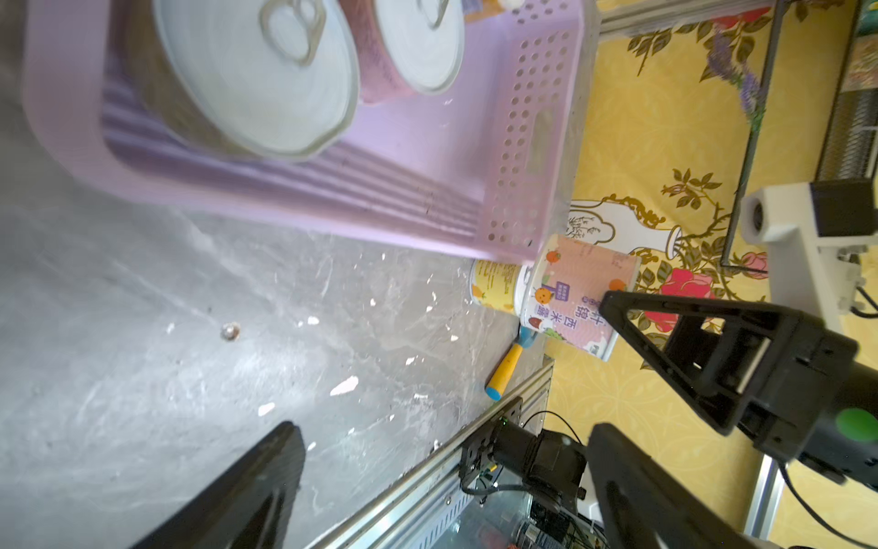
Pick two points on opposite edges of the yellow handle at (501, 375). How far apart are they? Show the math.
True size: about 10.2 cm
Endpoints: (490, 397), (519, 344)
Apparent size = sqrt((519 - 490)^2 + (397 - 344)^2) = 60 px
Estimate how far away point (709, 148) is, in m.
0.597
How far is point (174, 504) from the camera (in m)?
0.173
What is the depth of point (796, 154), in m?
0.529
